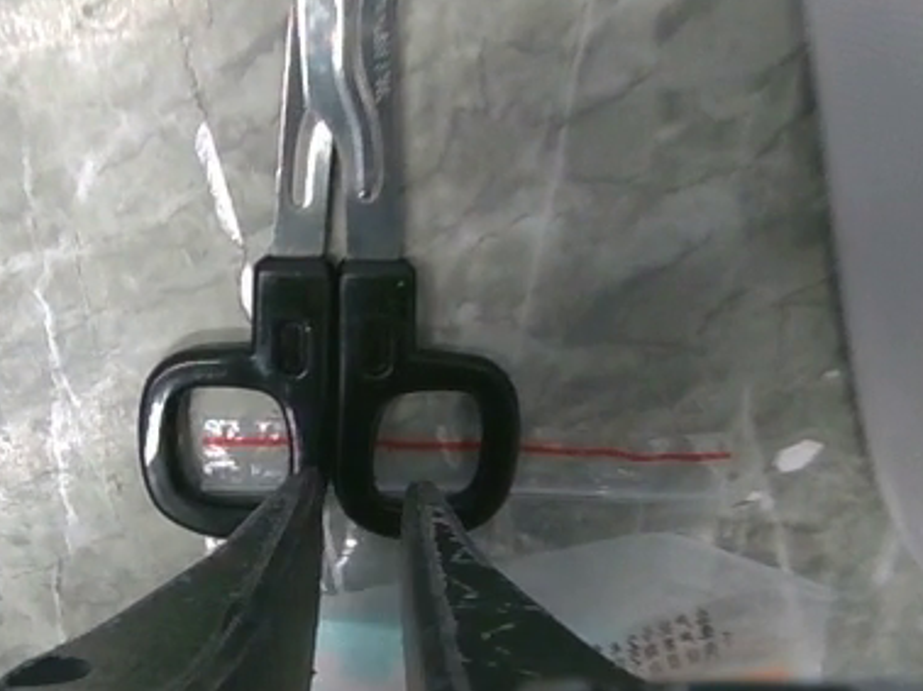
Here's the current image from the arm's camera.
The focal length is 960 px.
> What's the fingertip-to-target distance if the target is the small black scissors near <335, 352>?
Approximately 0.9 inches
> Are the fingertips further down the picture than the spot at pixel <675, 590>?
No
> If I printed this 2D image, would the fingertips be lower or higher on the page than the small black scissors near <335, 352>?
Lower
